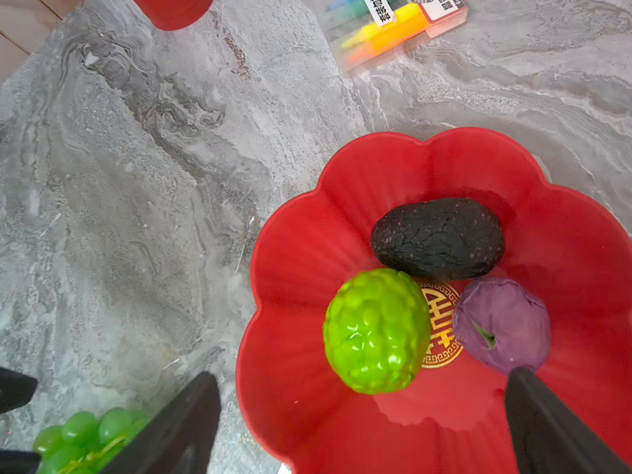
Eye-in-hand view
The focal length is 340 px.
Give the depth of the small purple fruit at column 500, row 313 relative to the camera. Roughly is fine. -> 20 centimetres
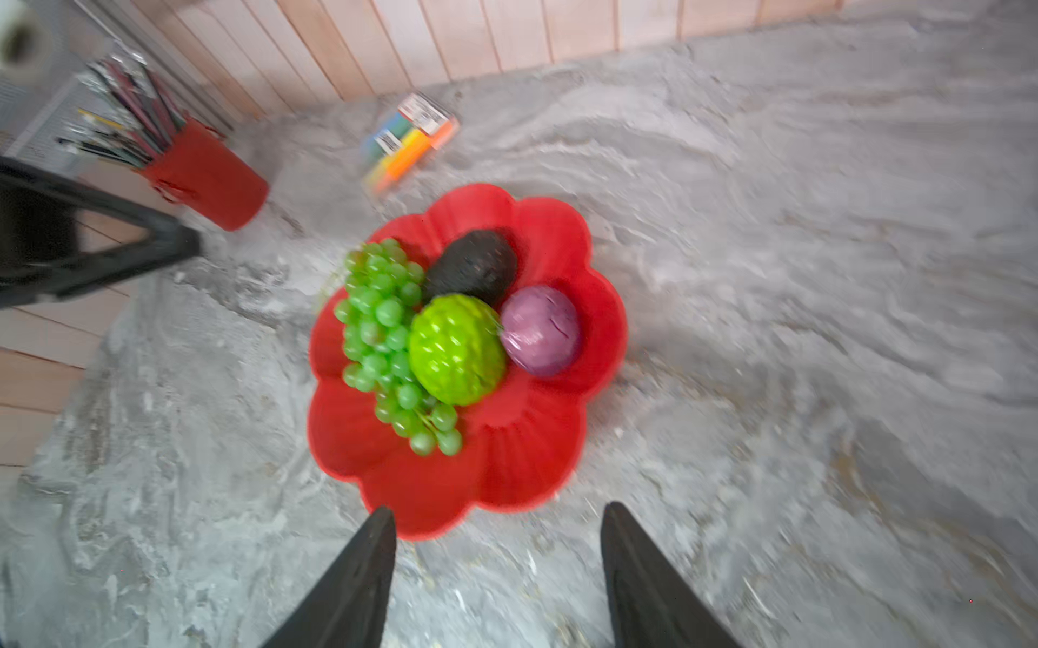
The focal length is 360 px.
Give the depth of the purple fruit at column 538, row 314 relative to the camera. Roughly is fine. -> 25 centimetres
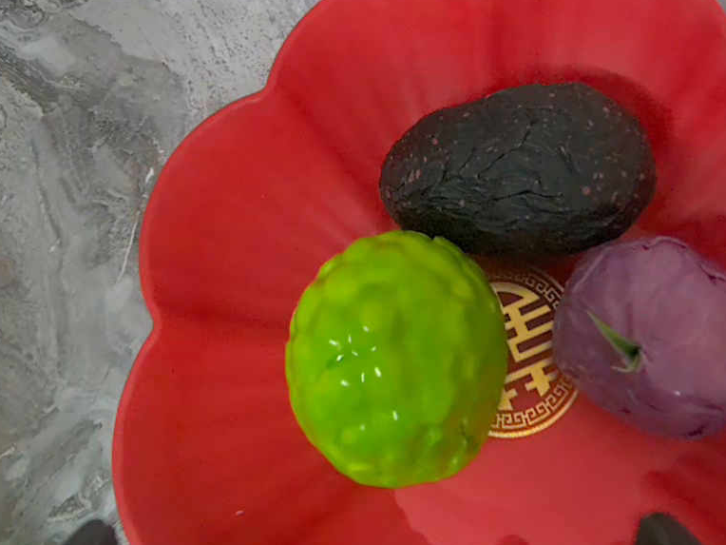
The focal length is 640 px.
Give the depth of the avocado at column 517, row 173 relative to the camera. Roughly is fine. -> 20 centimetres
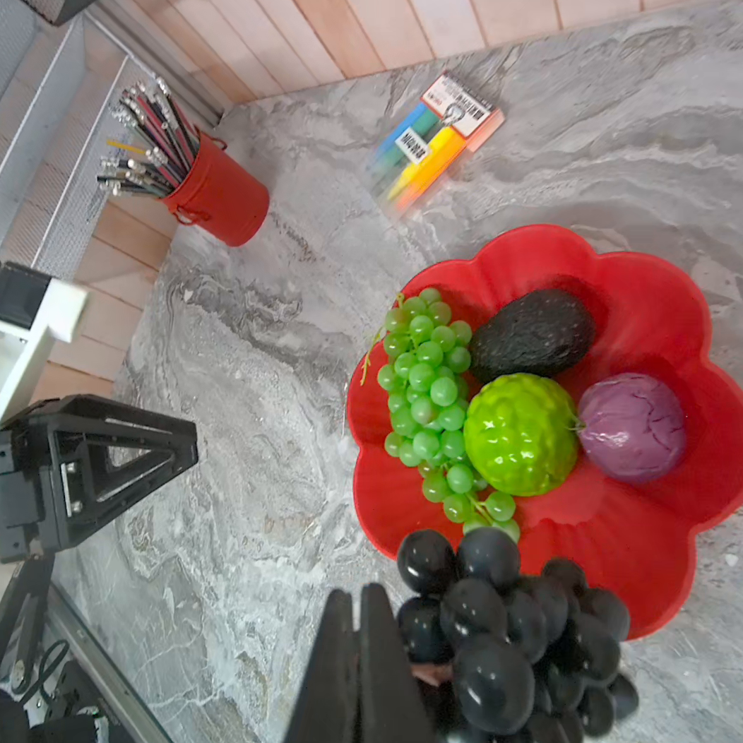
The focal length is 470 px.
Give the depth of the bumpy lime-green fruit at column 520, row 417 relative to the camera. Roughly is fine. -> 29 centimetres
